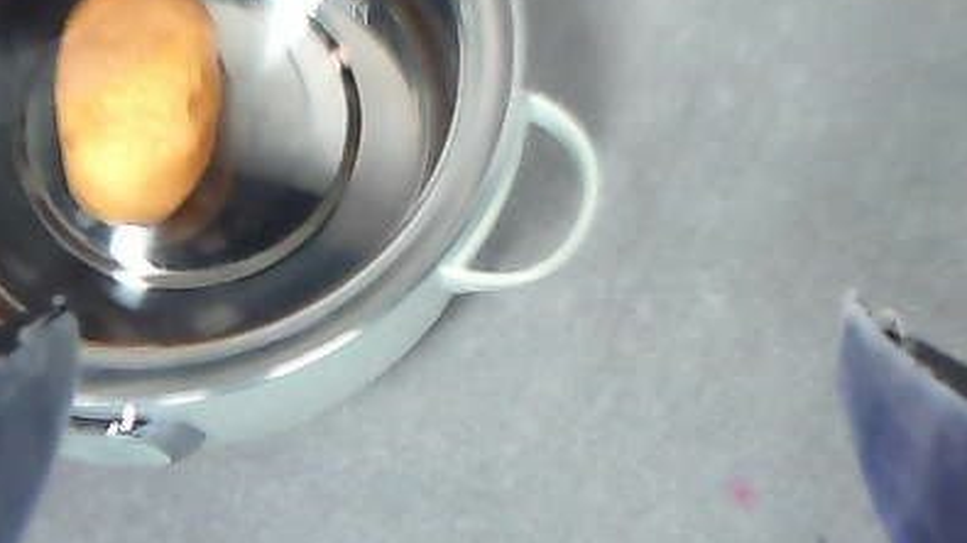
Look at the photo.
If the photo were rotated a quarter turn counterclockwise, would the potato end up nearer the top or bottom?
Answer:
Bottom
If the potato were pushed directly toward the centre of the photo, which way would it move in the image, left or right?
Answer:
Right
